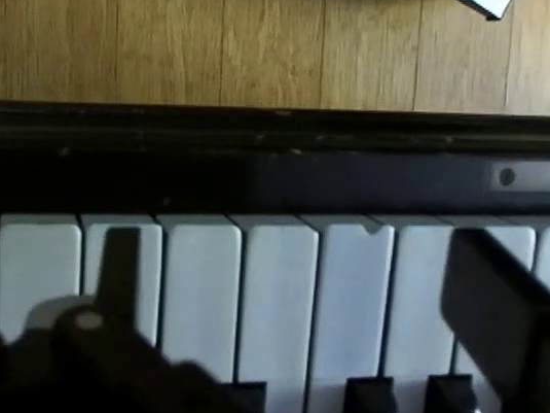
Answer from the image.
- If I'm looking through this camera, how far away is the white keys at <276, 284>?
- 22.3 cm
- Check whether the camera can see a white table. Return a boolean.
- False
